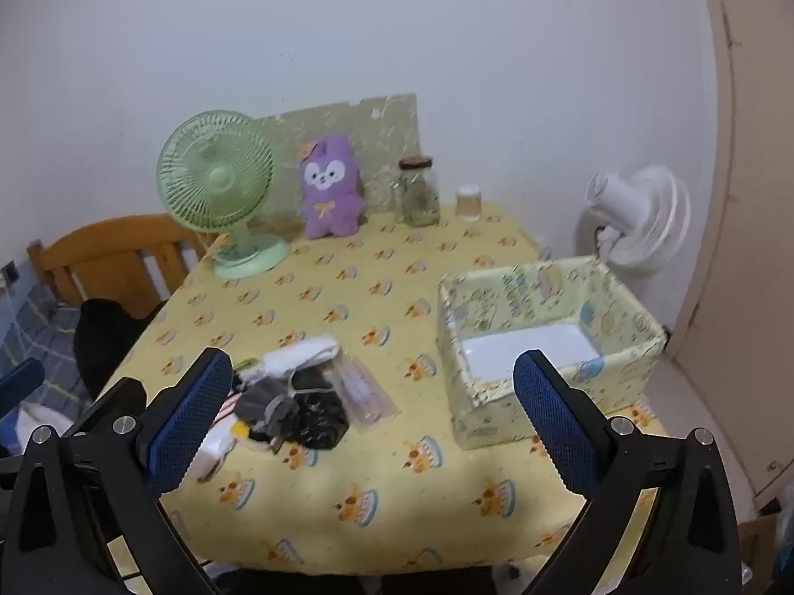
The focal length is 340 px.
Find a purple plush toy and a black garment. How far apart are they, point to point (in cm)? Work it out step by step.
Purple plush toy: at (330, 172), depth: about 74.3 cm
Black garment: at (105, 334), depth: about 74.9 cm
Offset across the image: about 79.6 cm
Depth offset = 74.9 - 74.3 = 0.6 cm
Straight-line distance = sqrt(offset across the image^2 + depth offset^2) = sqrt(79.6^2 + 0.6^2) = 79.6 cm
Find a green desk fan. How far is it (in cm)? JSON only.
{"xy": [216, 162], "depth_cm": 52.6}
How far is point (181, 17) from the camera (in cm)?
63.7
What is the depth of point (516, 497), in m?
0.233
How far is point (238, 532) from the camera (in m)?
0.214
